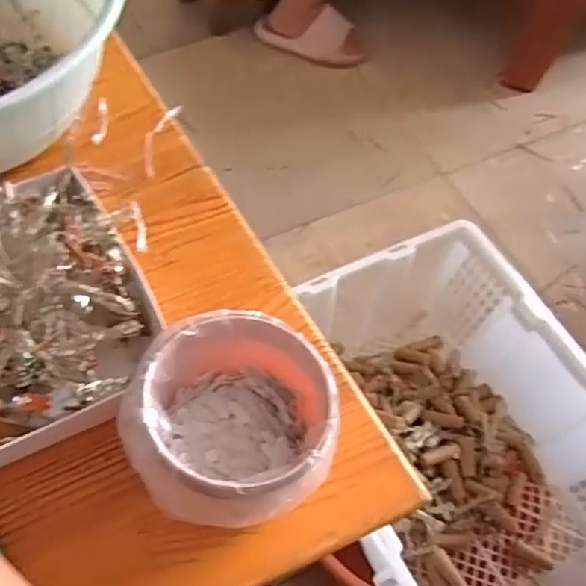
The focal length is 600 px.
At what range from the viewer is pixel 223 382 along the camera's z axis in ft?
1.387

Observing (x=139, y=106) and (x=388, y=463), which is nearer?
(x=388, y=463)

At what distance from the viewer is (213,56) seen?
4.967ft

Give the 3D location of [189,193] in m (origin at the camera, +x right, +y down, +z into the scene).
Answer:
(-0.096, -0.085, 0.550)

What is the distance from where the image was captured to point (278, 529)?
0.386 meters

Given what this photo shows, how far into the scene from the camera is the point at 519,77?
1513mm

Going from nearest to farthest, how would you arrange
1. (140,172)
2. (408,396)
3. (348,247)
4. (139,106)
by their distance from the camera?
(140,172)
(139,106)
(408,396)
(348,247)

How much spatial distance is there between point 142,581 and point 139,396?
126mm

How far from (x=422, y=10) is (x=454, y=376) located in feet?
3.100

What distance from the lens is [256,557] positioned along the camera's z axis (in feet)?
1.233

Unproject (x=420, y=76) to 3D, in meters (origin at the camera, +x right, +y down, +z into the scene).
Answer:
(0.267, -0.469, 1.558)

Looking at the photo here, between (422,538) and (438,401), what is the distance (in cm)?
18.5

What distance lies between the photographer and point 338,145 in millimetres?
1353

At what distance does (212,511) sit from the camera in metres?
0.342

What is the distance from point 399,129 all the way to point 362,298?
0.625 metres

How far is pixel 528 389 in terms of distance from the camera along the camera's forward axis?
0.868 meters

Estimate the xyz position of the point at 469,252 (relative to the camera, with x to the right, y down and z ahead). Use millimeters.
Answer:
(229, -43, 894)

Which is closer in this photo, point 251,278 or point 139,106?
point 251,278

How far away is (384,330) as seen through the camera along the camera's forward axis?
95.0 centimetres

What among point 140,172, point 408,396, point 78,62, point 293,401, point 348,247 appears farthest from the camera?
point 348,247

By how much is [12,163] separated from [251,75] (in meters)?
1.047

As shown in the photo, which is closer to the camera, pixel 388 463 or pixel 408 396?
pixel 388 463

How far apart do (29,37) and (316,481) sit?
55.1cm
